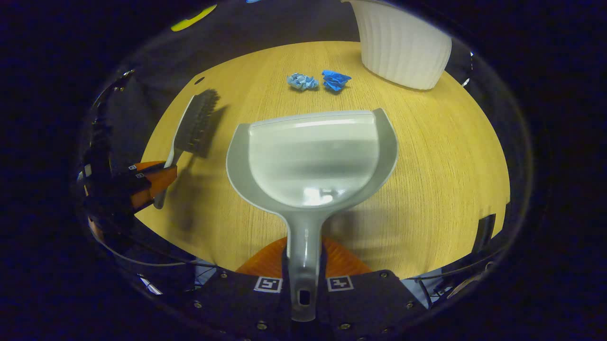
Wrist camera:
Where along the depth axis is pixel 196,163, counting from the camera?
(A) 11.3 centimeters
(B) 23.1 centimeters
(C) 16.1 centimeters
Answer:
(B)
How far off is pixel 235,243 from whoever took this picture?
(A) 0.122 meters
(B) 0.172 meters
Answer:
(B)
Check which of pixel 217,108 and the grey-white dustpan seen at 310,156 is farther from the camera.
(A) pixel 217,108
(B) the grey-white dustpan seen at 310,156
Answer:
(A)
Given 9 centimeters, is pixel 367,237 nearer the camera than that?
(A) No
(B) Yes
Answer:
(A)
